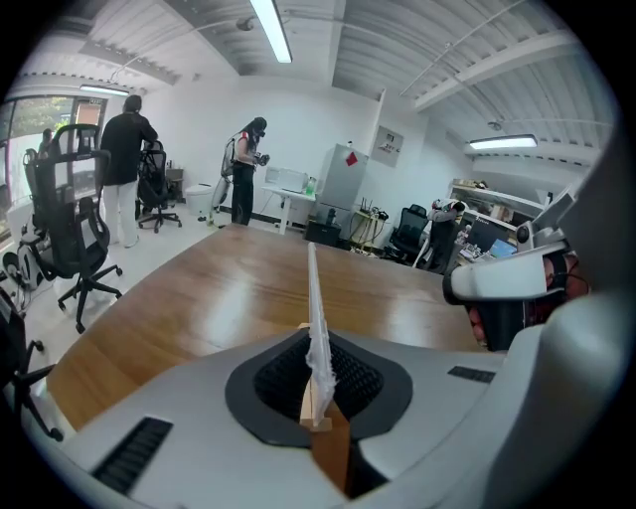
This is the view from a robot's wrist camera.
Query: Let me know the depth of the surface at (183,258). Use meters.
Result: 0.267 meters
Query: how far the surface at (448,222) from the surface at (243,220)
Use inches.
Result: 96.7 inches
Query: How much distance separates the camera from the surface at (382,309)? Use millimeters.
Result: 299 millimeters
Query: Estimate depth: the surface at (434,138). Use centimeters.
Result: 196.0 centimeters
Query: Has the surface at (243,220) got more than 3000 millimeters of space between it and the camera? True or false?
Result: False
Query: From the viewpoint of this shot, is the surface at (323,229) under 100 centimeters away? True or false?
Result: False
